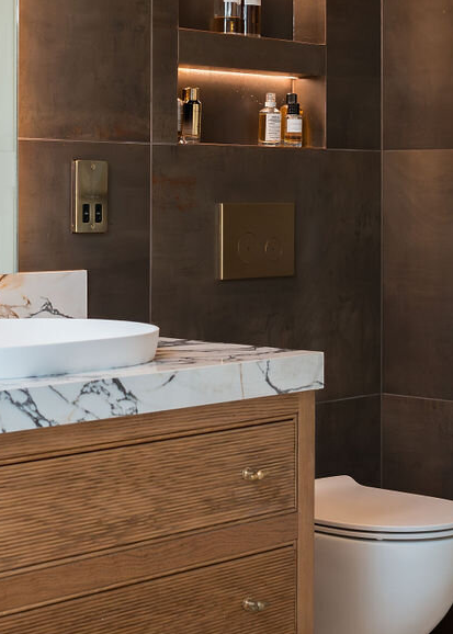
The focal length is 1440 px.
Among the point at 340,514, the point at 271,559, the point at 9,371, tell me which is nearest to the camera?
the point at 9,371

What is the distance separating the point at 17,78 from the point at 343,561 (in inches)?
45.2

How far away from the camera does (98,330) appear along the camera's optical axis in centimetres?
252

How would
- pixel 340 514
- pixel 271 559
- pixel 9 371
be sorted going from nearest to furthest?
pixel 9 371 → pixel 271 559 → pixel 340 514

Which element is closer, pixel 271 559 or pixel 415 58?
pixel 271 559

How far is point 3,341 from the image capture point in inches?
99.8

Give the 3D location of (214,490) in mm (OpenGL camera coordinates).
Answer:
(-20, -281, -2357)

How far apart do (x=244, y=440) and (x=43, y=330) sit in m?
0.43

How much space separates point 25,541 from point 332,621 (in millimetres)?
1067

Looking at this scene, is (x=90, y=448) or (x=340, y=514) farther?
(x=340, y=514)

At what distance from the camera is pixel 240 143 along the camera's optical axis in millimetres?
3254

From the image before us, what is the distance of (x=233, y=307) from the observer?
3.16 metres

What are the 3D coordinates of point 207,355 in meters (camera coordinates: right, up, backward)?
(-0.03, -0.07, -2.47)

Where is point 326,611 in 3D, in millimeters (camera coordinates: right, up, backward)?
(201, -594, -2959)

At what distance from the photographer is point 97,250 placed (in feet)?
9.41

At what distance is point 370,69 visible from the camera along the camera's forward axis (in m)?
3.49

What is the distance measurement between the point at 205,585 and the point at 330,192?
1.30 metres

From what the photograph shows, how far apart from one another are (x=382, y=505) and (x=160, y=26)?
111 cm

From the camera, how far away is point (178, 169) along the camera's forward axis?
9.92 feet

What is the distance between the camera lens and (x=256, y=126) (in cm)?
328

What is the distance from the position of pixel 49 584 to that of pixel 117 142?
1.08m

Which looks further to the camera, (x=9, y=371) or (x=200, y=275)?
(x=200, y=275)

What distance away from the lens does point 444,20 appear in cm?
340
